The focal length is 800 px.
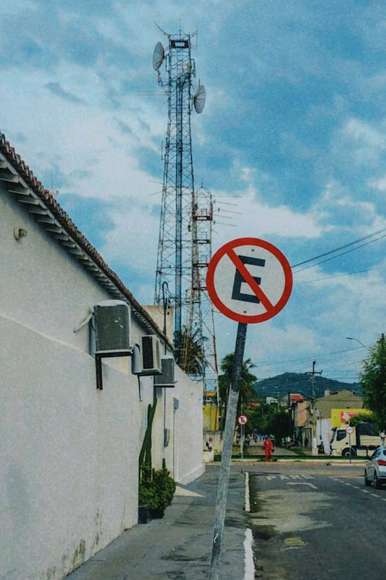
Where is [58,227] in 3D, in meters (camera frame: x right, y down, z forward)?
(-1.48, -0.68, 9.05)

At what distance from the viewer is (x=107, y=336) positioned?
11.2 m

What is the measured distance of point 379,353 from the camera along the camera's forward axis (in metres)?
34.8

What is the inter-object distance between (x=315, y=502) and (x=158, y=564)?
12.2 meters

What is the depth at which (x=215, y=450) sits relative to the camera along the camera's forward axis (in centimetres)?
7094

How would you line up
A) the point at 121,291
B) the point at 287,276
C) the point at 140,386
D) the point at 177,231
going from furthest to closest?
the point at 177,231 → the point at 140,386 → the point at 121,291 → the point at 287,276

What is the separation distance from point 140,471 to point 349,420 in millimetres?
45243

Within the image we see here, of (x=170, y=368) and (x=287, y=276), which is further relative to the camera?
(x=170, y=368)

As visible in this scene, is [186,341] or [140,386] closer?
[140,386]

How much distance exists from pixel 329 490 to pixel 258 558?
15.2 metres

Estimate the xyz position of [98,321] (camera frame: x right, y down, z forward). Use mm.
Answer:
(-1315, 442, 11252)

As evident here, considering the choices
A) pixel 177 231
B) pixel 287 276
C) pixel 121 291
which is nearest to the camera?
pixel 287 276

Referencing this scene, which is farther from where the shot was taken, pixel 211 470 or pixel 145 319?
pixel 211 470

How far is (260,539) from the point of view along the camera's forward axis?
1428 cm

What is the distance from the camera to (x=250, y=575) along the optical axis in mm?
9940

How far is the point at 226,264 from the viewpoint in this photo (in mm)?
4937

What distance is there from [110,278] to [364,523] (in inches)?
323

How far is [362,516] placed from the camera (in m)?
17.8

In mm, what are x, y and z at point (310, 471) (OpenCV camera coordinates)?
(6533, 10048, 43774)

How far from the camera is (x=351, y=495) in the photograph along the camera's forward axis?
24.2m

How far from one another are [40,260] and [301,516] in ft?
37.9

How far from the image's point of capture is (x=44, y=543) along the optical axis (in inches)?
328

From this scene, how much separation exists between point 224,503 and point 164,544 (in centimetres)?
850
